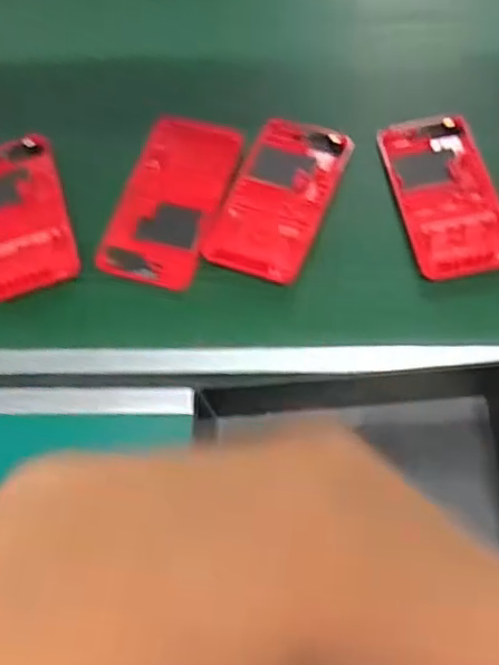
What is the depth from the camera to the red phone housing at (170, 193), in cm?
45.2
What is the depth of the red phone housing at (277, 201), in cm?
44.8
